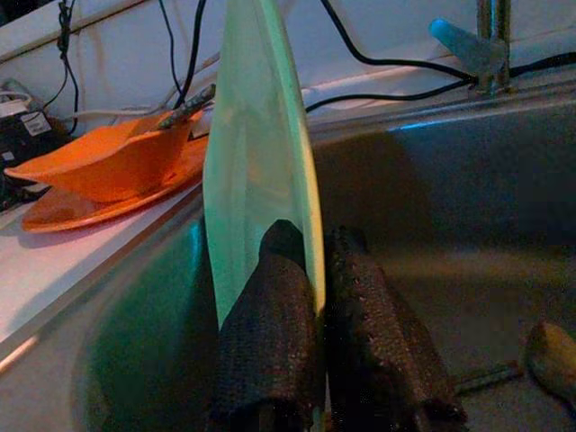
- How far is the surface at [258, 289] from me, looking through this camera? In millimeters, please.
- Close to 68 mm.
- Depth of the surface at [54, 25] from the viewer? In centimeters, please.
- Around 52.7 cm.
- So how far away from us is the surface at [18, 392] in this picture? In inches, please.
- That's 6.1 in.
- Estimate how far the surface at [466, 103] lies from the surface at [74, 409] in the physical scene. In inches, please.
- Roughly 14.9 in in a straight line.
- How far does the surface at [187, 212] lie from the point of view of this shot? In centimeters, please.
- It's roughly 29.9 cm from the lens.
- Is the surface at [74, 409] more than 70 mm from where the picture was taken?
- yes
